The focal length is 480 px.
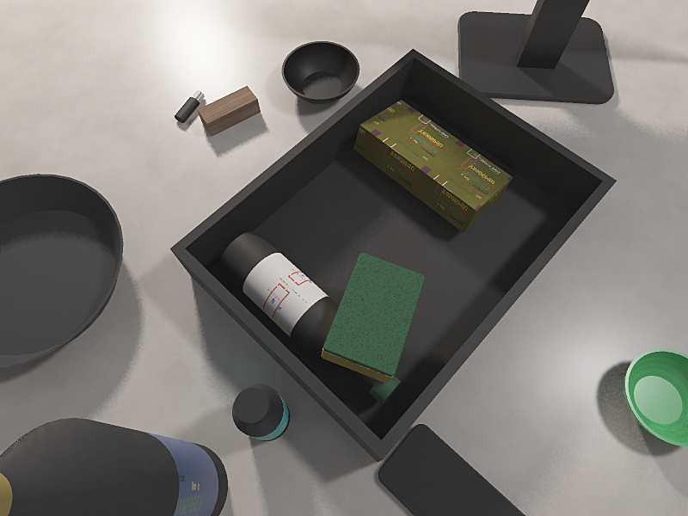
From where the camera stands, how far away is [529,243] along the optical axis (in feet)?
1.927

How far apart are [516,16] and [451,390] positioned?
586 millimetres

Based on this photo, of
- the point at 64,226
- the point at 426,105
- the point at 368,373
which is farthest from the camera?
the point at 426,105

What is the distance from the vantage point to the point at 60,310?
1.811 feet

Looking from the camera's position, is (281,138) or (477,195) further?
(281,138)

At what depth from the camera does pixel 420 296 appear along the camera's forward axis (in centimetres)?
55.9

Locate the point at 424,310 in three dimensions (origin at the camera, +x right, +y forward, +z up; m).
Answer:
(0.093, 0.552, -0.061)

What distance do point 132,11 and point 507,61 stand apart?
591 mm

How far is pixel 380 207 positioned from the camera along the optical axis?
609 millimetres

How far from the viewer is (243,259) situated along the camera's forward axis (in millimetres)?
515

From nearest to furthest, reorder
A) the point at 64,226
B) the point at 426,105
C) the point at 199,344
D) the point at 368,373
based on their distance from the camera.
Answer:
1. the point at 368,373
2. the point at 199,344
3. the point at 64,226
4. the point at 426,105

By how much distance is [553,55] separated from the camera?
67.6cm

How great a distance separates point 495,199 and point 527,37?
0.818 ft

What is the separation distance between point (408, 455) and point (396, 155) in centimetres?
33.6

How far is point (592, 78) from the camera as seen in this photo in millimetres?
690

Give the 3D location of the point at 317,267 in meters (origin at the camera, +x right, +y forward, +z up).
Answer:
(-0.032, 0.574, -0.012)

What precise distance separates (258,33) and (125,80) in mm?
211

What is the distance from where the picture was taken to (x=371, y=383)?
1.564 ft

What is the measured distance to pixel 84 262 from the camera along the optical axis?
0.577 m

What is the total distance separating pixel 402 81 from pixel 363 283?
0.314 meters

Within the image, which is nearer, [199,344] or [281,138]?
[199,344]

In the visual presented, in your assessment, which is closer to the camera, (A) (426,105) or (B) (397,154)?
(B) (397,154)

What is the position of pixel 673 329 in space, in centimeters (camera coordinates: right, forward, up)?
(37.6, 54.5, -8.2)
